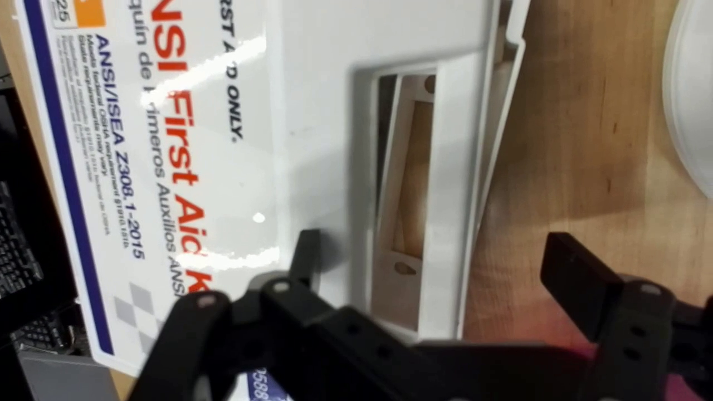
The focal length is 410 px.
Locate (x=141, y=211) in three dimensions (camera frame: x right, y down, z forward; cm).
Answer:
(-10.1, 0.5, 19.2)

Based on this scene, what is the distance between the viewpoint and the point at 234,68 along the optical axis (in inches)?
5.96

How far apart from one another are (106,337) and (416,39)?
229 millimetres

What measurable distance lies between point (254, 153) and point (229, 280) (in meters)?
0.061

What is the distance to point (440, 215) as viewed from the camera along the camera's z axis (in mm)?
155

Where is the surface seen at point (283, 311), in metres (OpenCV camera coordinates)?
(-0.019, 0.028, 0.103)

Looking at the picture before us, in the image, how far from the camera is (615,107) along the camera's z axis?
0.542 ft

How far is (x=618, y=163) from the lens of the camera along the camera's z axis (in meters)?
0.171

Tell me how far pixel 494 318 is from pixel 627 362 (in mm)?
137

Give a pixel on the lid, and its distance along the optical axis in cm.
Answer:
[317, 140], 14.9 cm

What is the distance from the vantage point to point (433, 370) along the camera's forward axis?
7.5 centimetres

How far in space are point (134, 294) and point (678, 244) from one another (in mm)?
254

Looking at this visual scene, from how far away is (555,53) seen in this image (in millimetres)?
168

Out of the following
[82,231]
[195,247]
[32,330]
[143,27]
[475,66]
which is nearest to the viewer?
[475,66]

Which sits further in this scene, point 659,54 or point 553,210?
point 553,210

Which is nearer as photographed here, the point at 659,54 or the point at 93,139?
the point at 659,54

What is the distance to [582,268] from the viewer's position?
0.435 ft

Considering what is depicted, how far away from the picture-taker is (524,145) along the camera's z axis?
182 millimetres
